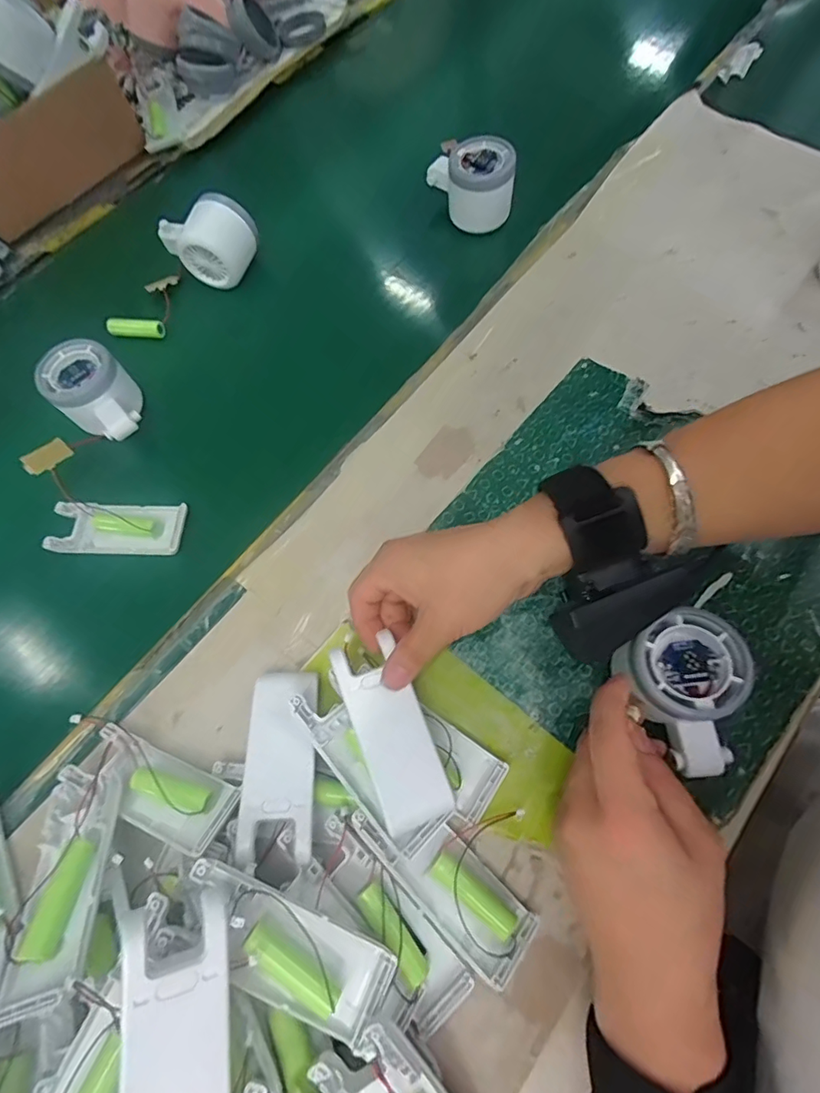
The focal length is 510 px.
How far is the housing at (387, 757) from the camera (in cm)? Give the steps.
Endpoints: (335, 649), (404, 839)
True size ≈ 11.0 cm
Apparent size = √((404 - 335)² + (839 - 649)²) = 202 px
Depth = focal length × true size / apparent size = 510 × 11.0 / 202 = 27.8 cm
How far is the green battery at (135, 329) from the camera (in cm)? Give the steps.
Endpoints: (105, 326), (166, 330)
True size ≈ 5.5 cm
Apparent size = √((166 - 105)² + (330 - 326)²) = 61 px
Depth = focal length × true size / apparent size = 510 × 5.5 / 61 = 46.0 cm
